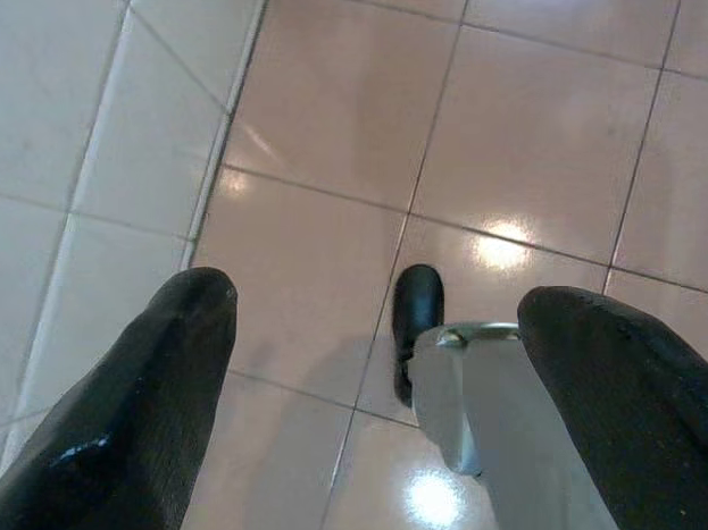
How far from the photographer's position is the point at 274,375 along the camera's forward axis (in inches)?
26.12

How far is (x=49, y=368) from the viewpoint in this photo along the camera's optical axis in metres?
0.445

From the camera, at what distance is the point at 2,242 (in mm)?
356

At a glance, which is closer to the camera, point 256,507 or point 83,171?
point 83,171

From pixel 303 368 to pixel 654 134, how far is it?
0.588m

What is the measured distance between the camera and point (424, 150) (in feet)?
2.136

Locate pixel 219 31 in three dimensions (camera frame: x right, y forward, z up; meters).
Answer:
(-0.168, 0.579, 0.294)

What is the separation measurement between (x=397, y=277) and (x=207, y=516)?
0.446 metres

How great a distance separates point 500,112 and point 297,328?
420 mm

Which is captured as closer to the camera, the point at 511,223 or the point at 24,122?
the point at 24,122

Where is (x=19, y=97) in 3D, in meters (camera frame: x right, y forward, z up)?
(-0.241, 0.334, 0.121)

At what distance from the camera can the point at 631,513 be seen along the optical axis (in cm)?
6.9

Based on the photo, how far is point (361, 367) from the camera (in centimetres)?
65.5

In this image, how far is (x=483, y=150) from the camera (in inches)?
25.41

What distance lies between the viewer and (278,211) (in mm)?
666

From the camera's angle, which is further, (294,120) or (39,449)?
(294,120)

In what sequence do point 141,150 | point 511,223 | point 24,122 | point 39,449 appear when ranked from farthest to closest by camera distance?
point 511,223, point 141,150, point 24,122, point 39,449

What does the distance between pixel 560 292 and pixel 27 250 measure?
1.396 feet

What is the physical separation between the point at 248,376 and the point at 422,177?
37.8 centimetres

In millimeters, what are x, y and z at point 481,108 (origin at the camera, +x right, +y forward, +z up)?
(180, 647, 221)

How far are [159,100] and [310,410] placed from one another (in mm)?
444

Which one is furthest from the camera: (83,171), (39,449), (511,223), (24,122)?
(511,223)

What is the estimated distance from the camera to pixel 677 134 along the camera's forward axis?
2.062 ft
